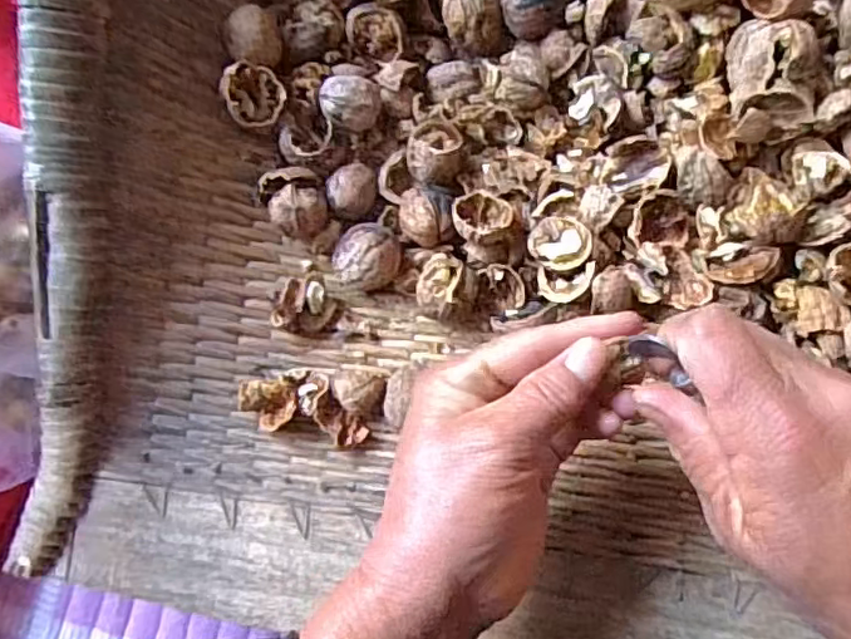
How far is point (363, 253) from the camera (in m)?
0.349
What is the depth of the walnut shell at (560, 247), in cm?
35.6
